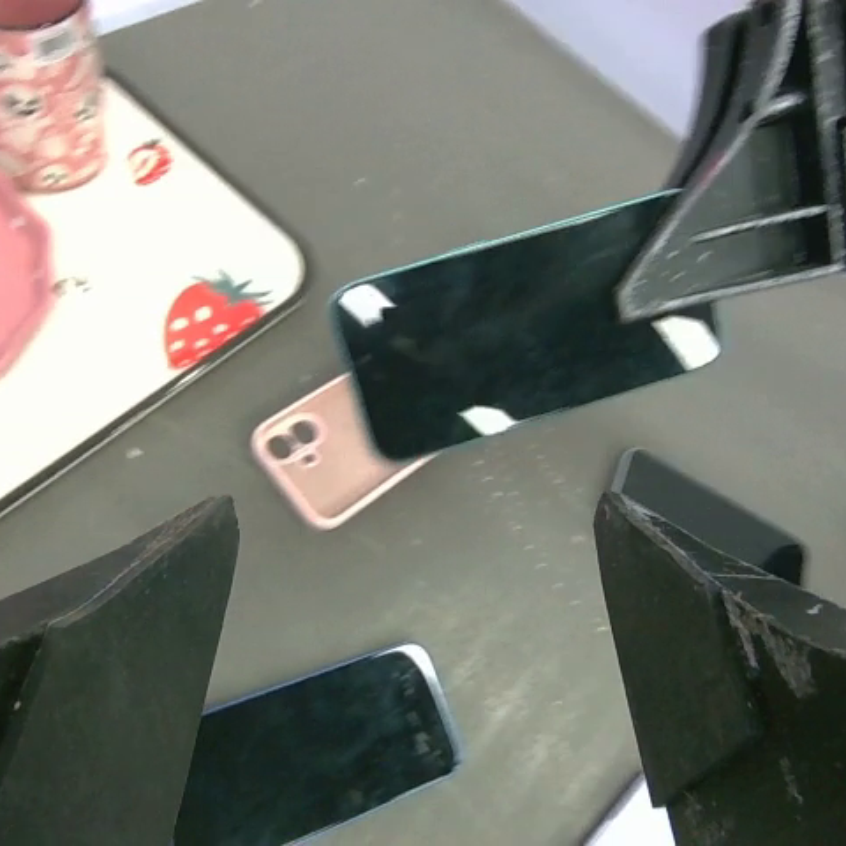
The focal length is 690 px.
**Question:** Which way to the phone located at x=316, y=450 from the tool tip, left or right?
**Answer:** left

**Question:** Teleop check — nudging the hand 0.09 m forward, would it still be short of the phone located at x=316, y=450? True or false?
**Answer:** true

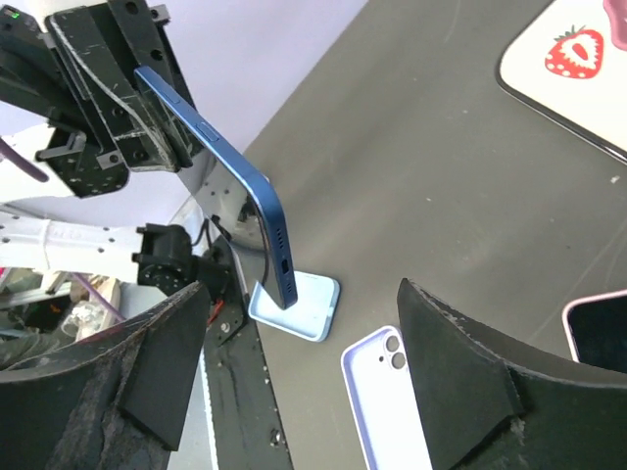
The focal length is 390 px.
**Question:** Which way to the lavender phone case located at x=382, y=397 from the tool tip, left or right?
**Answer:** right

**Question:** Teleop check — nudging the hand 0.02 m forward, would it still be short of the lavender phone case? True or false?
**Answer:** true

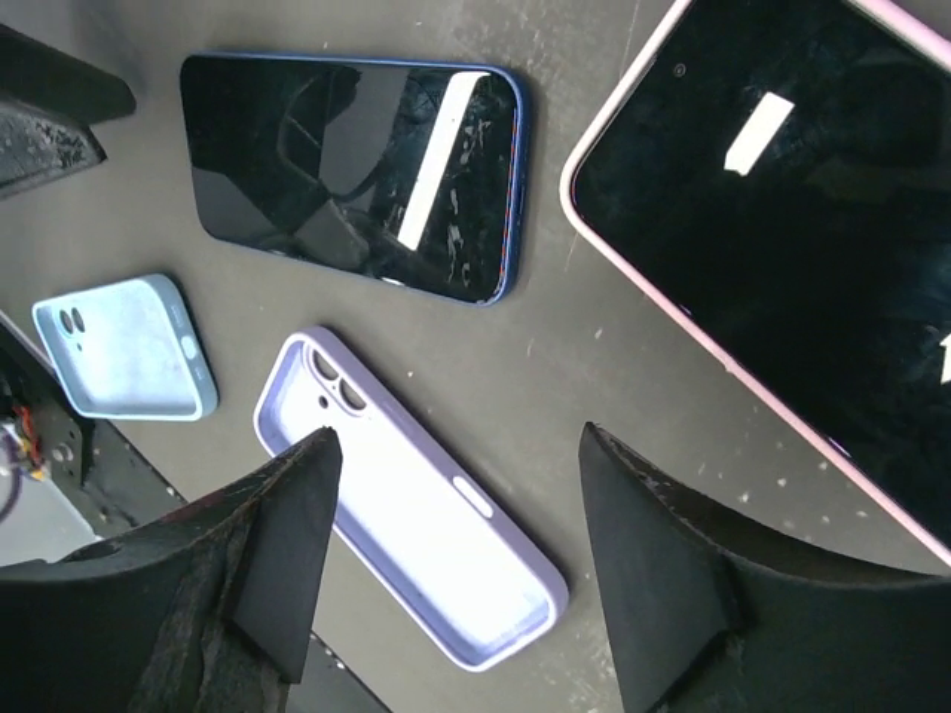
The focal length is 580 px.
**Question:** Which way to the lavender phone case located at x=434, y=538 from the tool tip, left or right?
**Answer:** left

